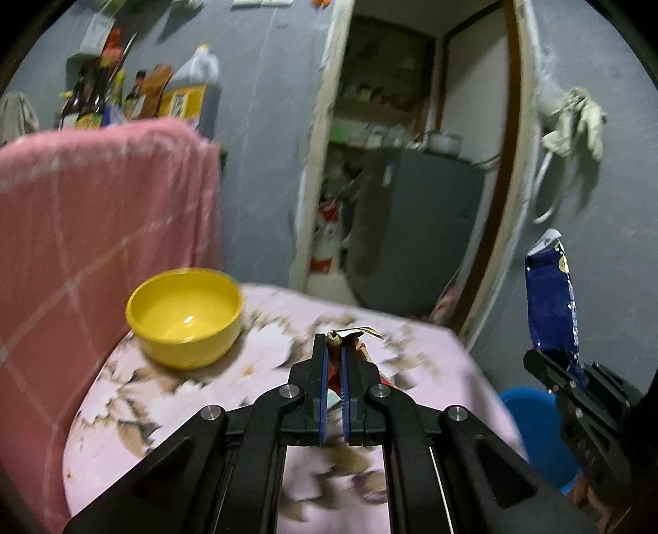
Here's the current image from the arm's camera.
Tell me how much more distant the point at column 229, row 271 is than the point at column 180, row 231.
Answer: 32.8 cm
Tell me how much more distant the point at column 483, row 203 is than the point at column 514, row 122.
Answer: 43.8 cm
Tell me how much more distant the point at column 235, row 256 is than the point at column 323, row 79.
Answer: 17.6 cm
